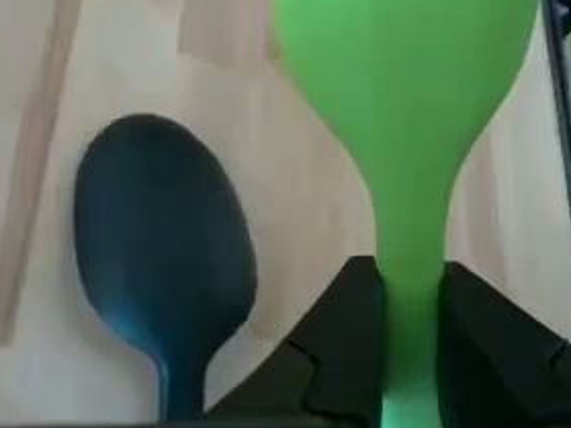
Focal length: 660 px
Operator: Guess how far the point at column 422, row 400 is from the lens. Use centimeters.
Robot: Approx. 9.8 centimeters
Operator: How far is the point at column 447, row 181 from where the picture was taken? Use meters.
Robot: Approx. 0.093 meters
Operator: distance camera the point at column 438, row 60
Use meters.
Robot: Approx. 0.089 meters
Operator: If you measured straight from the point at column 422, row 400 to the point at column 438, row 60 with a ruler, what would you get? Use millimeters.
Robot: Approx. 50 millimeters
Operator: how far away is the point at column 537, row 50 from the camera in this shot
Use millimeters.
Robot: Approx. 458 millimeters
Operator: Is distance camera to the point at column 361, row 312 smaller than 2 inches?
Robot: No
